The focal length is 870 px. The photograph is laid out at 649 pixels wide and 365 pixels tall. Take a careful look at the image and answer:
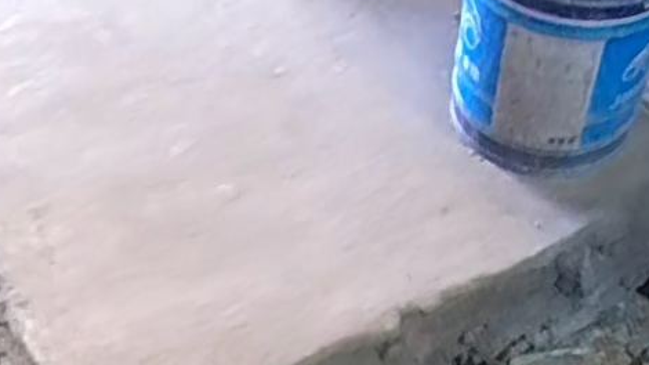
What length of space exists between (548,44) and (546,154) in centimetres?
17.5

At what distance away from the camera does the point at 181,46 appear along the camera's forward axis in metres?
1.430

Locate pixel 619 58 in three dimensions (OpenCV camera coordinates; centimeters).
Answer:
(37.5, -15.8, 107.4)

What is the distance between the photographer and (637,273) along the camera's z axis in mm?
1253

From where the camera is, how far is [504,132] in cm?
118.7

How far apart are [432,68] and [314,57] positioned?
19.3 cm

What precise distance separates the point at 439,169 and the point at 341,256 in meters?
0.210

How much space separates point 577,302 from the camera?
1.193m

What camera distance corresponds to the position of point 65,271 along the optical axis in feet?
3.568

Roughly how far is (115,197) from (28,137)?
17.8cm

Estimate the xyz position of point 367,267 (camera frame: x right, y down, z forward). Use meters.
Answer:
(0.058, 0.109, 1.110)

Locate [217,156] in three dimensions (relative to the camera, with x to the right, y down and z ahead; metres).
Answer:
(-0.146, -0.034, 1.252)

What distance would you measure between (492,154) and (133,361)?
1.868 ft

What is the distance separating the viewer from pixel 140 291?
1077 mm

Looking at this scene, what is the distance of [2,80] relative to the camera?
136.8cm

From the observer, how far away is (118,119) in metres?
1.307

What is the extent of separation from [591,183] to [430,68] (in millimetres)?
332

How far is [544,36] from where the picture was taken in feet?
3.521
